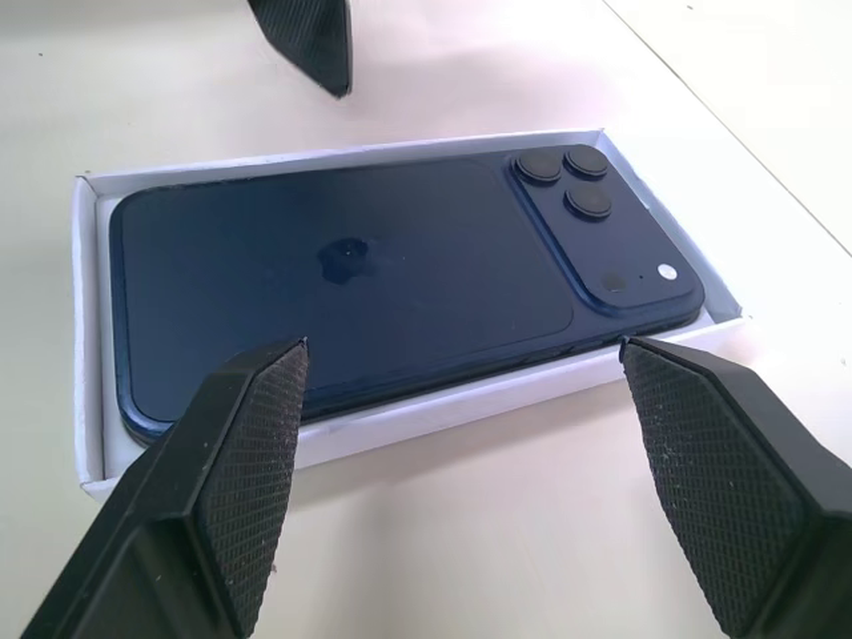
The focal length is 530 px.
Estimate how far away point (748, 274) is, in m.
0.196
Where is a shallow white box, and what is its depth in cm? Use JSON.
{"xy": [104, 449], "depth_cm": 11.8}
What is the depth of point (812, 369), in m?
0.173
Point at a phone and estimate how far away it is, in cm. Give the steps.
Location: (424, 276)
Edge pixels: (113, 320), (677, 249)
Apparent span = √((677 - 113)² + (320 - 249)²) = 568 px
Actual span ≈ 16.6 cm
Distance = focal length × actual span / apparent span = 530 × 16.6 / 568 = 15.5 cm
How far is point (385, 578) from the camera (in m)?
0.120
